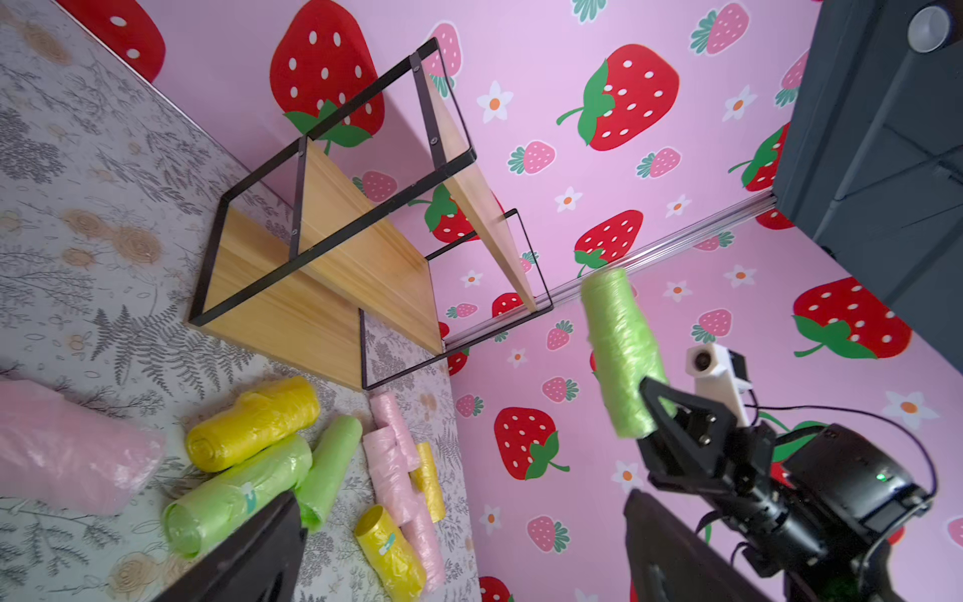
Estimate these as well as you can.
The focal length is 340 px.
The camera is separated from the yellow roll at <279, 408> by 399 mm.
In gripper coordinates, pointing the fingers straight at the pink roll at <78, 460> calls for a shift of 275 mm to the left and 105 mm down.
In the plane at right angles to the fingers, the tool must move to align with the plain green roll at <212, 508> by 231 mm to the left and 195 mm down.
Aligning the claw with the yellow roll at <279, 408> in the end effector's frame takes 225 mm to the left and 187 mm down.
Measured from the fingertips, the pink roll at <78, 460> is 312 mm away.
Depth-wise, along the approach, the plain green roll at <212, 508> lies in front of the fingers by 133 mm.
